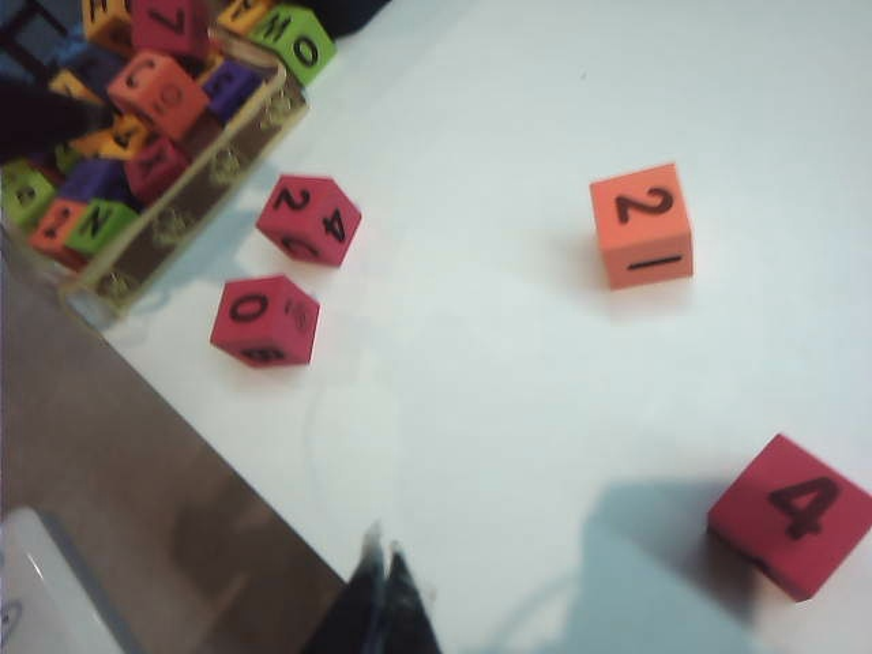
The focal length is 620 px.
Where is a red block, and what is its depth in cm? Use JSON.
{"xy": [309, 218], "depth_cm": 45.4}
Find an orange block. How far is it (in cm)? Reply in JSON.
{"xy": [643, 225], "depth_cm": 35.5}
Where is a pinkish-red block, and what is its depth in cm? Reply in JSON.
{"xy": [792, 514], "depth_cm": 26.9}
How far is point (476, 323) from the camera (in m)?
0.425
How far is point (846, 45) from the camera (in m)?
0.418
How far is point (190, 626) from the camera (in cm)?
122.2
